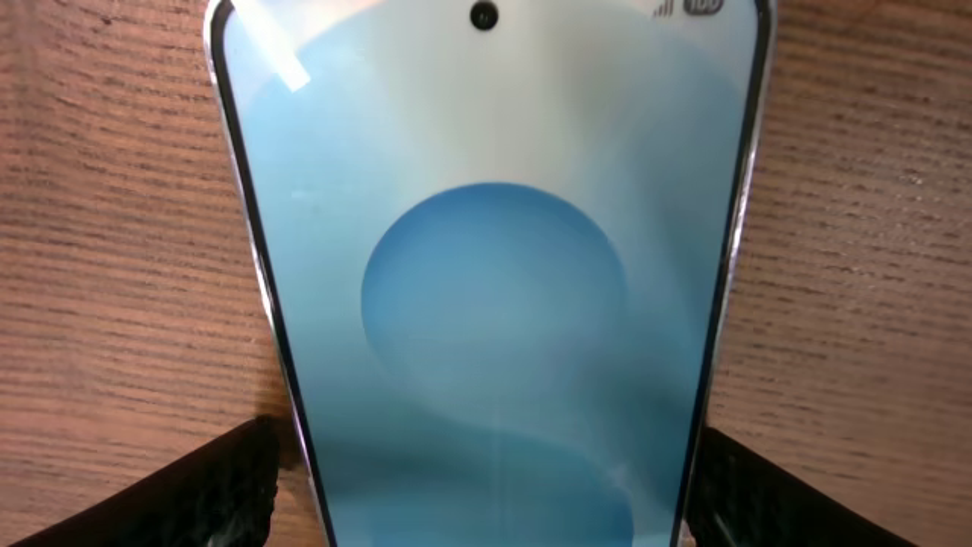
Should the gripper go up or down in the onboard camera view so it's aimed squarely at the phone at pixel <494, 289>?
Up.
